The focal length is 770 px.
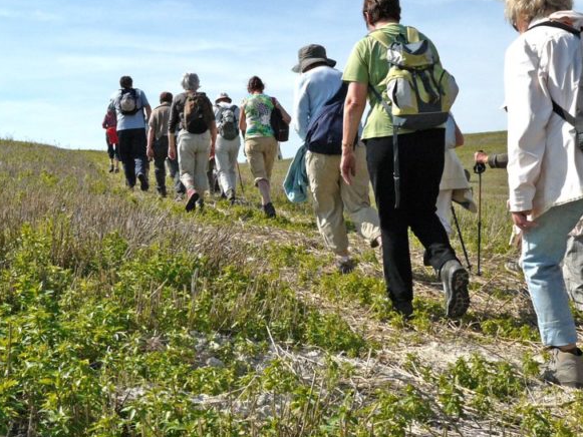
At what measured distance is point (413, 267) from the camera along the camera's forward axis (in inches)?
305

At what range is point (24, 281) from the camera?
17.0ft

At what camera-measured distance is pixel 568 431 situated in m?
3.16

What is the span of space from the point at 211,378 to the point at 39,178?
1050 cm

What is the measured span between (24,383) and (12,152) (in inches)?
902

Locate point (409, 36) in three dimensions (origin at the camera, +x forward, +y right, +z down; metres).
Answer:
(5.38, 0.84, -1.28)

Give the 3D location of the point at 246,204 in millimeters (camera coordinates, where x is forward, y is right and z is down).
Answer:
(12628, -731, -227)

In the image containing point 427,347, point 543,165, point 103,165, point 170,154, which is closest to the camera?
point 543,165

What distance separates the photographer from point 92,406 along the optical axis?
346 cm

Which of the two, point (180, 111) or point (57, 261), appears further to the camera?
point (180, 111)

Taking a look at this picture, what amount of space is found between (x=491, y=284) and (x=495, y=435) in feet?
11.2

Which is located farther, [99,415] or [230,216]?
[230,216]

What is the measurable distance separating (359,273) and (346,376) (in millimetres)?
3323

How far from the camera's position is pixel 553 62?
388 cm

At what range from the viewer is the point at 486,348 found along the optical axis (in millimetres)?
5057

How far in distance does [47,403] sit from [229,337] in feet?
5.62

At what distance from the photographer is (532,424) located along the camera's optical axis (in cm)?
331

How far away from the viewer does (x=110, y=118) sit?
20797 millimetres

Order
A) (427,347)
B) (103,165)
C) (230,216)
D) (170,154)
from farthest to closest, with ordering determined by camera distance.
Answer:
(103,165) → (170,154) → (230,216) → (427,347)

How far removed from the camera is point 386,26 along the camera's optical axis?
5.47 meters

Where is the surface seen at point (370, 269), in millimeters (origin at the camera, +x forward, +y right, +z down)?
(7498, 766, 484)

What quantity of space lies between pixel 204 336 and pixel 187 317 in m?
0.22

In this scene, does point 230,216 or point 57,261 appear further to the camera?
point 230,216
